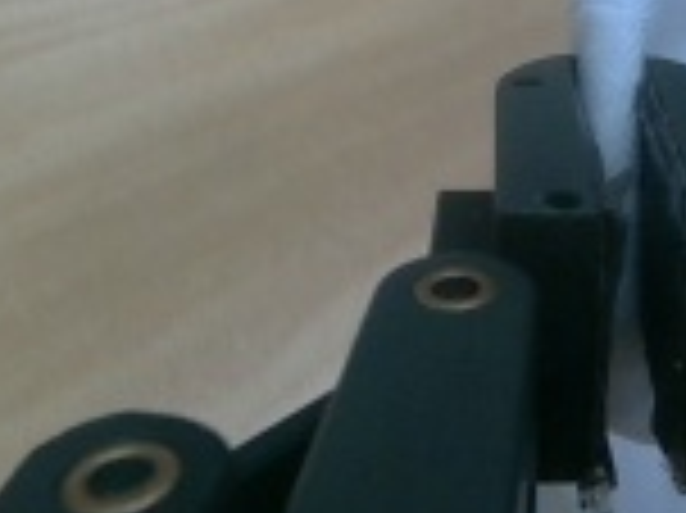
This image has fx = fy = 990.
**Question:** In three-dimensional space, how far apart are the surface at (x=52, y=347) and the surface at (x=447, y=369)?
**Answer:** About 0.134 meters.

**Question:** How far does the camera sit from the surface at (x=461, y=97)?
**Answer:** About 0.219 meters.

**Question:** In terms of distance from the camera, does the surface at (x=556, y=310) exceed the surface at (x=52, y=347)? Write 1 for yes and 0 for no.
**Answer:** 0

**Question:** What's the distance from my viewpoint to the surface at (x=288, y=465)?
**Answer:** About 0.074 meters.

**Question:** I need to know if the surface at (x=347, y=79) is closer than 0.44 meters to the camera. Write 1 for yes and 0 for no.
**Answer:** 1

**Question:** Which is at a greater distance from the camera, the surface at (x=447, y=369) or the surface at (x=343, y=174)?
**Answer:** The surface at (x=343, y=174).

